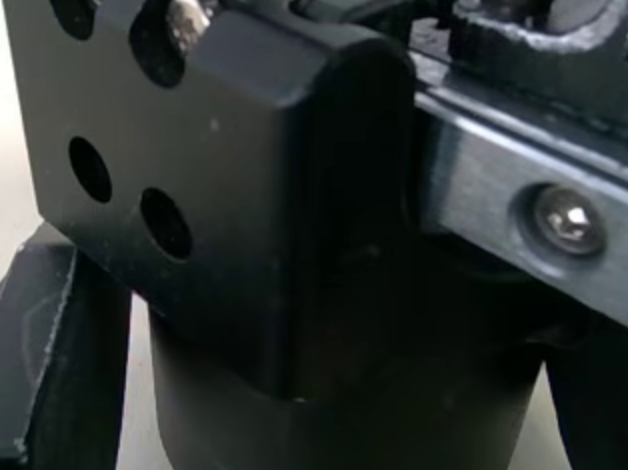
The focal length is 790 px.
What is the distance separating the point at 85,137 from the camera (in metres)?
0.064

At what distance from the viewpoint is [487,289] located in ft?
0.223

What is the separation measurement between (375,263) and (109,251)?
24 mm

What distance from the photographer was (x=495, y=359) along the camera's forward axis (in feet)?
0.248

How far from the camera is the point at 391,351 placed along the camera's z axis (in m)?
0.067

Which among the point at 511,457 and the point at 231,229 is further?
the point at 511,457

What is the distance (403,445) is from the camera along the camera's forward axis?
0.078 metres

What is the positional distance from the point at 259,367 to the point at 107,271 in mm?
23

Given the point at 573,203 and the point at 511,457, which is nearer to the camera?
the point at 573,203

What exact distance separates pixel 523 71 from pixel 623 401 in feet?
0.117

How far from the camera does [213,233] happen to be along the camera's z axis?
58 mm

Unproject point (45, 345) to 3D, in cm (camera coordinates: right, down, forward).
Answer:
(-2.2, 0.9, 6.5)

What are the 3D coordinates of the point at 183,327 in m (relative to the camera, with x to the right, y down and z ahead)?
(-0.011, 0.007, 0.066)

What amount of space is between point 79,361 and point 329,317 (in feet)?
0.080

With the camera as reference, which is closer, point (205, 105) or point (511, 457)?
point (205, 105)

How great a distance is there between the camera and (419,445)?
78 millimetres

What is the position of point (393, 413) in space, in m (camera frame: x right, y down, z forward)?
(0.007, 0.016, 0.074)

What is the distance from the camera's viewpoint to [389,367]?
0.069 meters

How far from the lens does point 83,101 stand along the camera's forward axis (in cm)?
6.2

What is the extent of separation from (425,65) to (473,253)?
16 millimetres

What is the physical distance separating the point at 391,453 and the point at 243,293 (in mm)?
28
